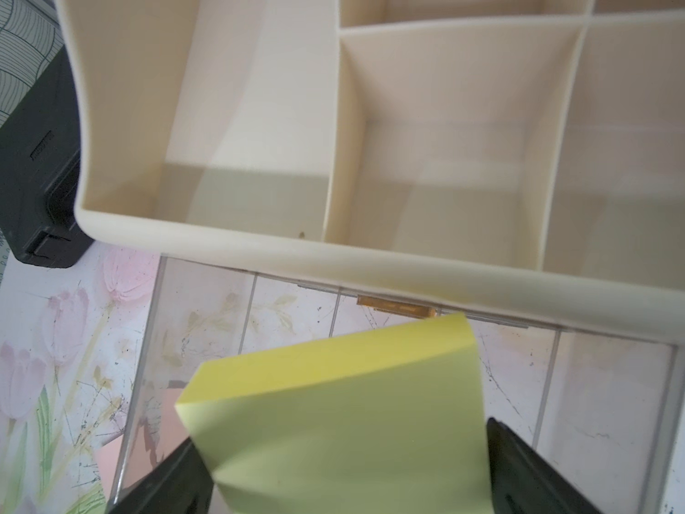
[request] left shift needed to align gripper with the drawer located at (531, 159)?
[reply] no
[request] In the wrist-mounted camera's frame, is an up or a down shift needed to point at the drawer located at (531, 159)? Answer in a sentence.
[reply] The gripper, to aim squarely at the drawer located at (531, 159), must move in the image up.
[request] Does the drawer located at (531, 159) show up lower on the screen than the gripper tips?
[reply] No.
